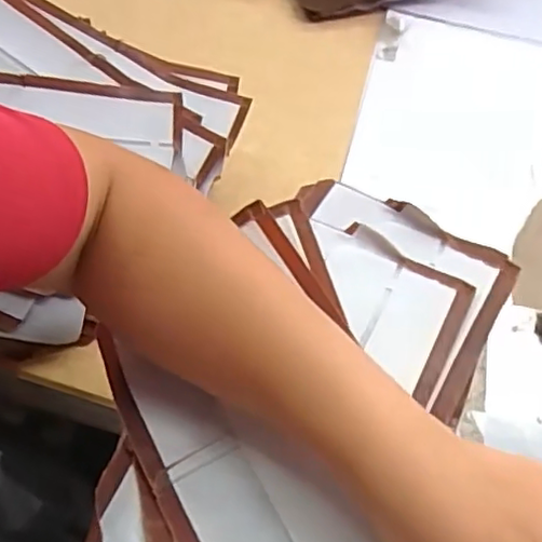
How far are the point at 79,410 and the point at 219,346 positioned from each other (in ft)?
1.030

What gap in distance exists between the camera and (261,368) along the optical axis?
0.312m

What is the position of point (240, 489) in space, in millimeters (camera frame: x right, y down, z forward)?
(-15, 103, 323)

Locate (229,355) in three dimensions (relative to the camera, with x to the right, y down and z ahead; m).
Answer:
(-0.020, 0.040, 0.318)

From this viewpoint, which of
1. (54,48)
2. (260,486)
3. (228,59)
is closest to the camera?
(260,486)

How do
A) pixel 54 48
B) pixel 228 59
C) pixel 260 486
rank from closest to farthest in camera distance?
pixel 260 486
pixel 54 48
pixel 228 59

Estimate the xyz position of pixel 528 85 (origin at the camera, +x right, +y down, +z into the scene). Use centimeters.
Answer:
(24.6, -17.9, 65.8)

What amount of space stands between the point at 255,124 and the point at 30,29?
0.217m

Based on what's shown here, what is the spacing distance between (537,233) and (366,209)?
219 mm

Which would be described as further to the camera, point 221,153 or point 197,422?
point 221,153

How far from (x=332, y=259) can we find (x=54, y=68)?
0.251 meters

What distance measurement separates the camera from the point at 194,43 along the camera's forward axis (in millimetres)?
652

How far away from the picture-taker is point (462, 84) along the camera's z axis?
656mm

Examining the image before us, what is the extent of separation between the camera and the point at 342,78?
62.9 centimetres

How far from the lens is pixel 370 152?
2.113ft

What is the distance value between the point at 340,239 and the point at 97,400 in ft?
0.697

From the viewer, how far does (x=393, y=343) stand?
0.367 metres

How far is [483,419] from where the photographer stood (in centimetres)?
35.5

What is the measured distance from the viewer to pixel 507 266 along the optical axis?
39.3 cm

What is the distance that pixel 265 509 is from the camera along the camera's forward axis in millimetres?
320

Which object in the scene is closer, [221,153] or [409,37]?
[221,153]

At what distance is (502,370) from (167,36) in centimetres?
46.5

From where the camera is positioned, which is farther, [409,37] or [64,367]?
[409,37]
